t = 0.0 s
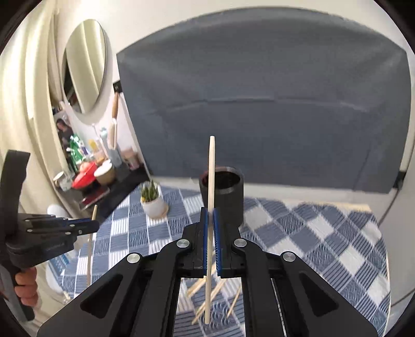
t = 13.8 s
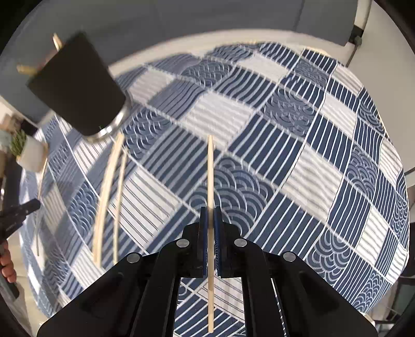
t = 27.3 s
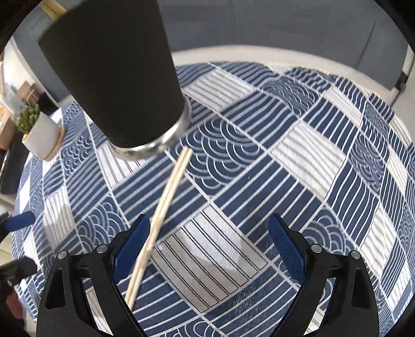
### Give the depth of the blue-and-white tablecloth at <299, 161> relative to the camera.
5.6 in

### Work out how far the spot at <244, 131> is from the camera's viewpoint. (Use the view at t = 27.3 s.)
6.4 in

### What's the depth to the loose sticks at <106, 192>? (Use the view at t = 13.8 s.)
7.4 in

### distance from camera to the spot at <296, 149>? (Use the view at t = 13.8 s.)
6.9 in

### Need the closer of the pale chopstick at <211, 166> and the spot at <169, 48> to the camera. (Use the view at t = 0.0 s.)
the pale chopstick at <211, 166>

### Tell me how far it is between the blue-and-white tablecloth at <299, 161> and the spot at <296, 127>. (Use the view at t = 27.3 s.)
1.8 in

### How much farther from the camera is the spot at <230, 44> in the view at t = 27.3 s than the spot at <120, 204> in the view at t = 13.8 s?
2.7 in

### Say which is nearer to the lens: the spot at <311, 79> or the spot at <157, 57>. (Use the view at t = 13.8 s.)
the spot at <311, 79>

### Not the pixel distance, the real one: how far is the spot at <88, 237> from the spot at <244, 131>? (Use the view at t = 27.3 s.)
8.3 in

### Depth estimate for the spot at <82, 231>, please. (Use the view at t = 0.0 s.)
5.9 in

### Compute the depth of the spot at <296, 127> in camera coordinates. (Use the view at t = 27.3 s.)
6.2 in

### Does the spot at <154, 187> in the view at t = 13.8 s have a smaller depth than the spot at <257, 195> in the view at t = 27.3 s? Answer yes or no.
no

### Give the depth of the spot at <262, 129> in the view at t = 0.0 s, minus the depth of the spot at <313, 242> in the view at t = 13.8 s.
12.6 in

